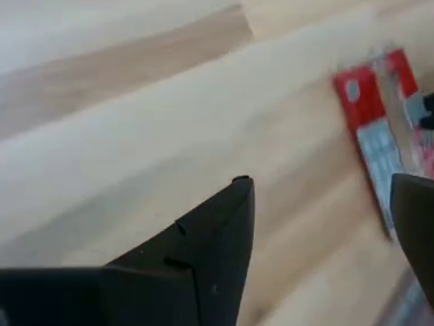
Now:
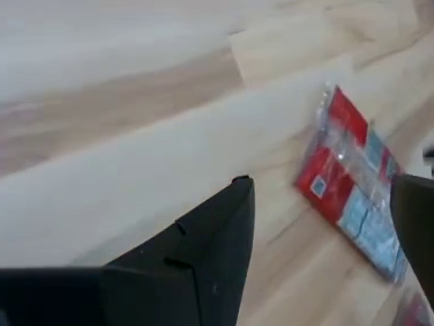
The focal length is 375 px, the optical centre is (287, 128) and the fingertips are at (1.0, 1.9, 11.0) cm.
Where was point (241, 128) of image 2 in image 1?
[255, 79]
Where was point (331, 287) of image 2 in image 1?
[346, 225]
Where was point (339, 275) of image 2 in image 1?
[354, 215]
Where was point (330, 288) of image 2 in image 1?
[345, 226]
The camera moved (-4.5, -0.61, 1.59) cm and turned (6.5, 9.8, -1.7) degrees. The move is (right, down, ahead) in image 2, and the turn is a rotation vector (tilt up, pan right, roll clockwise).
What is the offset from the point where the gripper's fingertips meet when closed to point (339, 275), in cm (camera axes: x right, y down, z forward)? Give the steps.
In image 1: (354, 215)
Lens distortion: small
Without the rotation = (354, 215) rotated by (-6.5, -9.8, 1.7) degrees = (287, 261)
Parallax in x = 287 - 339 = -52 px
Pixels from centre = 287 - 287 = 0 px
Depth = (focal length × move right - pixels from centre × move ahead) / parallax = (375 × (-4.5) - 0 × 1.59) / (-52) = (-1687.5 - 0) / (-52) = -1687.5 / (-52) = 32.5 cm
Right of the camera = (x - centre x) × depth / focal length = (339 - 287) × 32.5 / 375 = 4.5 cm
Down from the camera = (y - centre y) × depth / focal length = (275 - 128) × 32.5 / 375 = 12.7 cm
From the fingertips = (right, down, depth) - fingertips = (4.5, 12.7, 32.5) - (1.0, 1.9, 11.0) = (3.5, 10.8, 21.5) cm
Would the fingertips close on that exact spot? no
